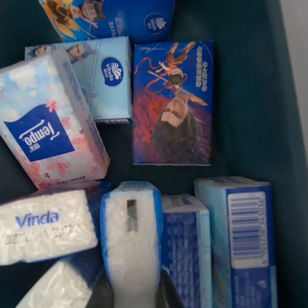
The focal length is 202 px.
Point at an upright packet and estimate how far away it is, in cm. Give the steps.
Position in the image: (129, 235)
Edge pixels: (104, 263), (161, 263)
Apparent size = 161 - 104 = 57 px
Physical size ≈ 2.3 cm
Distance from the camera = focal length × physical size / apparent size = 202 × 2.3 / 57 = 8.2 cm
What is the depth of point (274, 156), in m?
0.102
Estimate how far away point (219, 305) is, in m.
0.114
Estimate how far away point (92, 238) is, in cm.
8.8
